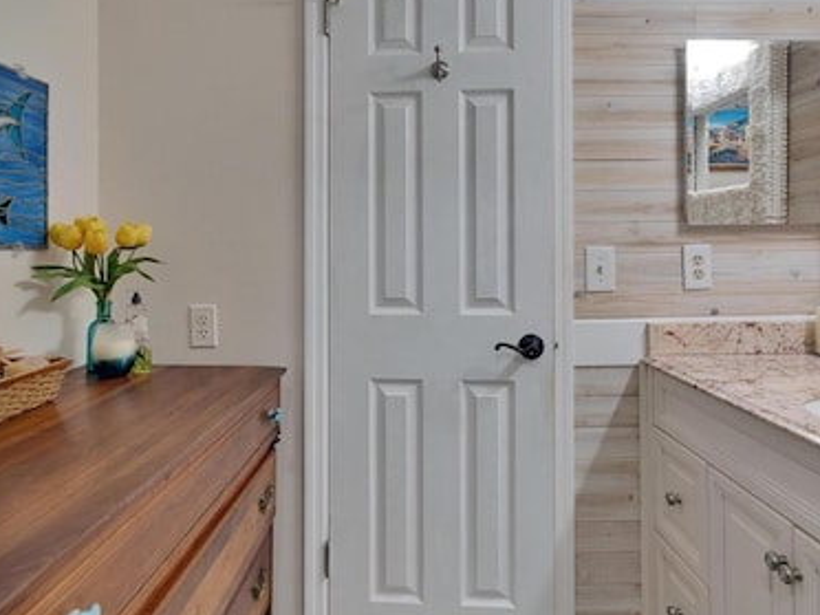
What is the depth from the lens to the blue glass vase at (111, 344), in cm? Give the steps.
Opposite edges: (109, 300), (107, 380)
Physical span across the view ≈ 18.7 cm
Span in the image = √((109 - 107)² + (380 - 300)²) = 80 px
Focal length ≈ 600 px
Depth = focal length · physical span / span in the image = 600 · 18.7 / 80 = 140.2 cm
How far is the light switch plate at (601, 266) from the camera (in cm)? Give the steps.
Opposite edges: (600, 246), (600, 292)
Physical span across the view ≈ 13.7 cm
Span in the image = 292 - 246 = 46 px
Depth = focal length · physical span / span in the image = 600 · 13.7 / 46 = 178.7 cm
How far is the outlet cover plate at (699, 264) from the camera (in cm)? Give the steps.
Opposite edges: (697, 243), (697, 290)
Physical span across the view ≈ 13.8 cm
Span in the image = 290 - 243 = 47 px
Depth = focal length · physical span / span in the image = 600 · 13.8 / 47 = 176.2 cm
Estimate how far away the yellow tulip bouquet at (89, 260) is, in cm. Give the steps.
Opposite edges: (34, 264), (162, 264)
Physical span across the view ≈ 29.9 cm
Span in the image = 162 - 34 = 128 px
Depth = focal length · physical span / span in the image = 600 · 29.9 / 128 = 140.2 cm
